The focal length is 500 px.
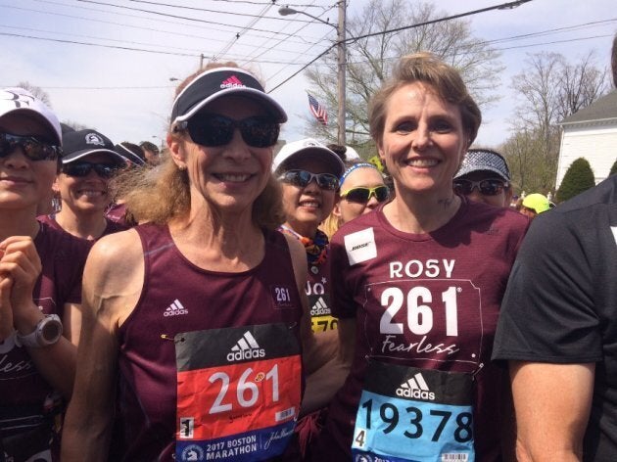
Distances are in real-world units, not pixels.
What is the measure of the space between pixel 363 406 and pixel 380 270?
1.95 ft

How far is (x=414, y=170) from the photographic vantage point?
221cm

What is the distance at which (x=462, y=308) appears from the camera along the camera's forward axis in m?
2.05

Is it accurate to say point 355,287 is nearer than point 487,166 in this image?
Yes

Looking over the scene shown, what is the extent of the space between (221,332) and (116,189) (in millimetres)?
1277

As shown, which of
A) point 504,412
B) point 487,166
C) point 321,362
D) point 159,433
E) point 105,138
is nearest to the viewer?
point 159,433

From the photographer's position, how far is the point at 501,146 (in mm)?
37781

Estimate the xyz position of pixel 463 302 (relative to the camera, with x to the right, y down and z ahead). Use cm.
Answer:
(63, 29, 206)

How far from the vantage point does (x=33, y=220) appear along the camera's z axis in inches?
84.7

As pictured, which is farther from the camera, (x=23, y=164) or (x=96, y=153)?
(x=96, y=153)

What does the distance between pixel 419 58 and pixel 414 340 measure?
4.13 ft

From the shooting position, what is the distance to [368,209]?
3760 mm

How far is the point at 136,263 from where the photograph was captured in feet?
6.04

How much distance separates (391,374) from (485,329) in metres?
0.43

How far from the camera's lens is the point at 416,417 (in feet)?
6.75

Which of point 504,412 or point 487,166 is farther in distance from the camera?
point 487,166

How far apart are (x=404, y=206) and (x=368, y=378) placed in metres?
0.79

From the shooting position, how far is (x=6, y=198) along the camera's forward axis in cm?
200

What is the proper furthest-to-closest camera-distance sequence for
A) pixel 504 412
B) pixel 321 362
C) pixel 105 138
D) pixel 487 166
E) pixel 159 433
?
pixel 105 138 → pixel 487 166 → pixel 321 362 → pixel 504 412 → pixel 159 433

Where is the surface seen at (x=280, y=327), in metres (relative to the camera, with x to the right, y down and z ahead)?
(-0.11, 0.38, 1.97)

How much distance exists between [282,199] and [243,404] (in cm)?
94

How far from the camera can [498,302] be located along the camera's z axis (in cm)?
207

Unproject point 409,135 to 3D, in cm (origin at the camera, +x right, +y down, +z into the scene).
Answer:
(44, -42, 221)
